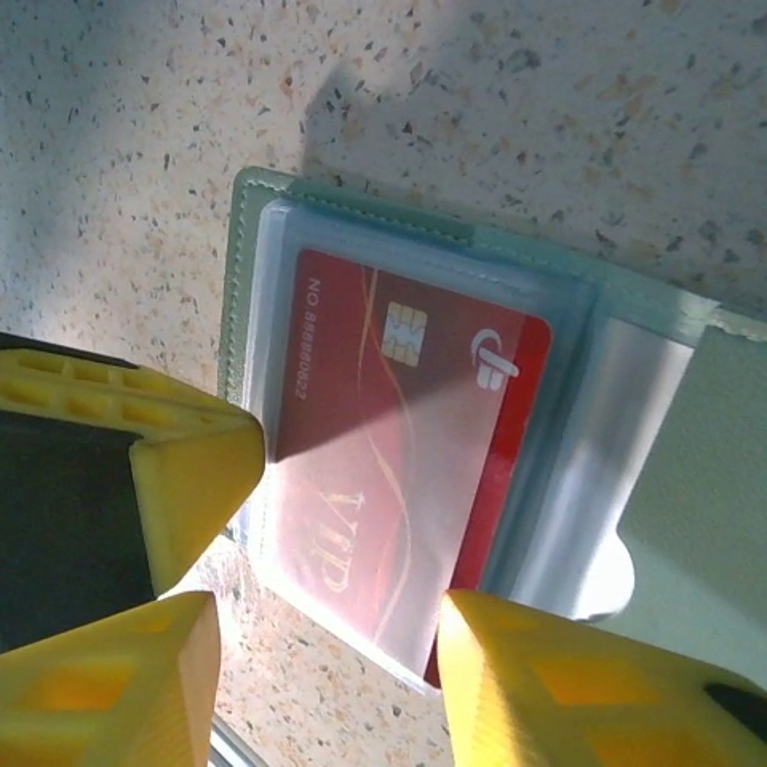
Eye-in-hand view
- I need to center on the red credit card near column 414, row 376. Shift left or right?
- Right
- Looking through the wrist camera, do I go up or down to face the red credit card head-on?
- Up
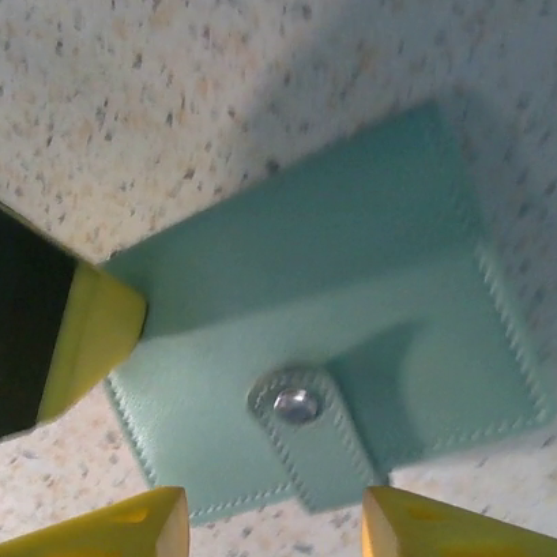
- I need to center on the grey-green wallet. Shift left or right?
- Right
- Looking through the wrist camera, do I go up or down to face the grey-green wallet head-on?
- Up
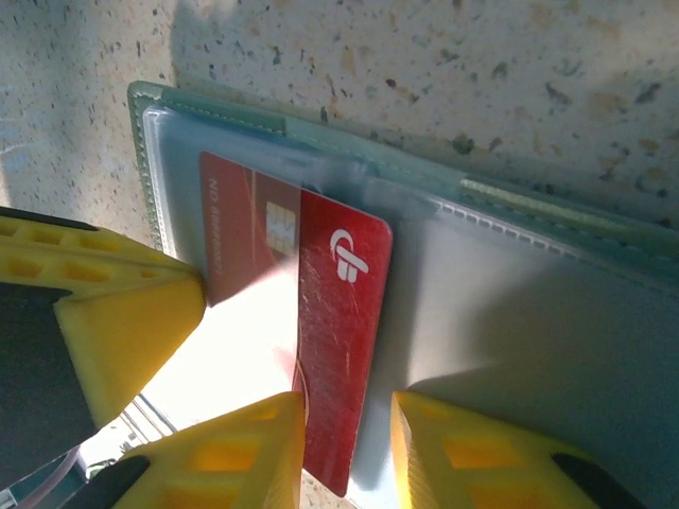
- Looking through the wrist camera, do I go up or down to face the red credit card near column 345, row 243 head-on?
- Up
